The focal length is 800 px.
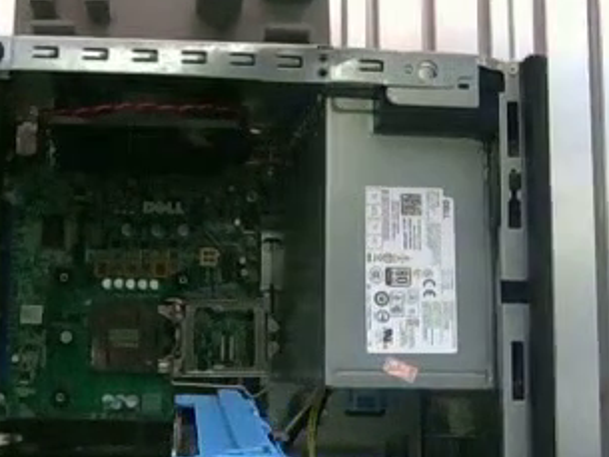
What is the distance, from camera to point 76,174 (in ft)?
1.609

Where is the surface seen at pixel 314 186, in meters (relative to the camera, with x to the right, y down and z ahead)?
(0.004, -0.020, 0.402)

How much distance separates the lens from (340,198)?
377 millimetres

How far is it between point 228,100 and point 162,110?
33 mm

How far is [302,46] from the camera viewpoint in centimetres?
36.9

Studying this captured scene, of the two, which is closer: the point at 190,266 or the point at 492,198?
the point at 492,198

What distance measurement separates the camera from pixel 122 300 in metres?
0.482

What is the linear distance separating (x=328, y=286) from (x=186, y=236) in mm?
154

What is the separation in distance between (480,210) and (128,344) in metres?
0.223

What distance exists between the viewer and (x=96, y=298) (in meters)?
0.480

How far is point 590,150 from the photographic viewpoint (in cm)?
58.9

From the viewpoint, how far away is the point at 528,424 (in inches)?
14.42

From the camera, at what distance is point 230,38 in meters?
0.539

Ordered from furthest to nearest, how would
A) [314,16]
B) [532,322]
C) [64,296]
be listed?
[314,16] > [64,296] > [532,322]

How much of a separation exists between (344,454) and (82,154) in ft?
0.815

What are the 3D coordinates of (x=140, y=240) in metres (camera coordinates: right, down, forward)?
(-0.103, 0.007, 0.492)

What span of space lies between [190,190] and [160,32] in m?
0.112

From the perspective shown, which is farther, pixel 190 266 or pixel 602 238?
pixel 602 238

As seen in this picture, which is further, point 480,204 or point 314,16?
point 314,16

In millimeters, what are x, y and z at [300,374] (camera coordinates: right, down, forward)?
(-3, 76, 414)

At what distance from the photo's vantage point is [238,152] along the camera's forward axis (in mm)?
436

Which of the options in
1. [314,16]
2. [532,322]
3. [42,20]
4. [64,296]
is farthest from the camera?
[314,16]

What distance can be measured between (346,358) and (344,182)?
8.1 centimetres
